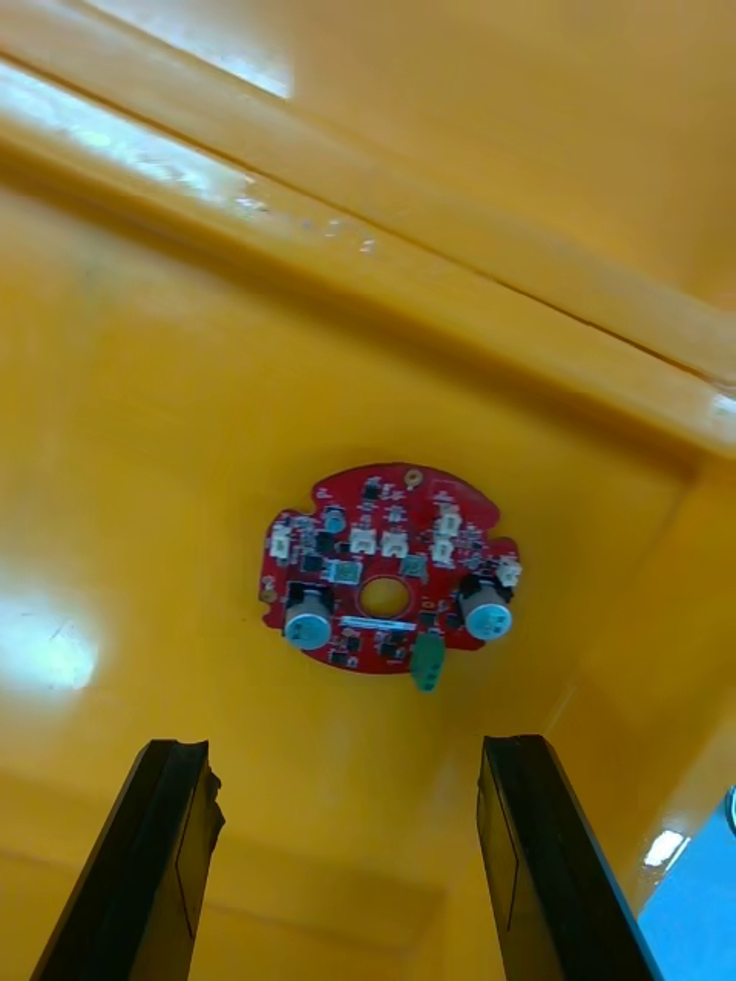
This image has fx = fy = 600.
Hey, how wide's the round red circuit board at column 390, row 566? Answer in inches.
3.5 inches wide.
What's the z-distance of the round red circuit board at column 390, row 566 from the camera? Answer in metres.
That's 0.215 metres.
